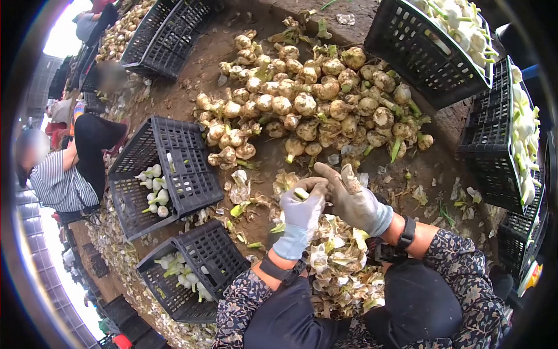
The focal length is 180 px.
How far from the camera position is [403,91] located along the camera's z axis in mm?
363

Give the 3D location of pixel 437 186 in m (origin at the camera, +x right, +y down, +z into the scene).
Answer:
(0.527, 0.050, 0.464)

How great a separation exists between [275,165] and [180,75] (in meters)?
0.593

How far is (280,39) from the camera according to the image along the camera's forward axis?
1.654ft

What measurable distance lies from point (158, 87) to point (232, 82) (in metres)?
0.457

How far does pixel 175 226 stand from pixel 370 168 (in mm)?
811

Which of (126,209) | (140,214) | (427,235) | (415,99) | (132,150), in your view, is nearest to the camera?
(427,235)

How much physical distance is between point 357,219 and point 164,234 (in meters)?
0.861

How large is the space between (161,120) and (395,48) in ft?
2.177

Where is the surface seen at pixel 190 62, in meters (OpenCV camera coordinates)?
(-0.423, -0.475, 0.589)

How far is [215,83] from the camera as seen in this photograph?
0.581m

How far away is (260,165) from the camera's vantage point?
0.567 m

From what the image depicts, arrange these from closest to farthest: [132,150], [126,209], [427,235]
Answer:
[427,235] → [132,150] → [126,209]

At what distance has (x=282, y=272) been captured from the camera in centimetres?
29.1

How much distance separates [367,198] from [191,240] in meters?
0.473

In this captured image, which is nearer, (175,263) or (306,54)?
(306,54)

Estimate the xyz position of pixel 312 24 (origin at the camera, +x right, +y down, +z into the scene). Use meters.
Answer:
(0.077, -0.458, 0.413)

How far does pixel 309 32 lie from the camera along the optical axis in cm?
44.4

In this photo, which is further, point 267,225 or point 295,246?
point 267,225

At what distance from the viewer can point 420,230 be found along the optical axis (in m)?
0.236

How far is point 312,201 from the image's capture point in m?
0.291

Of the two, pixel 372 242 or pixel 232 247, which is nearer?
pixel 372 242

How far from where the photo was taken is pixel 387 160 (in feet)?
1.639
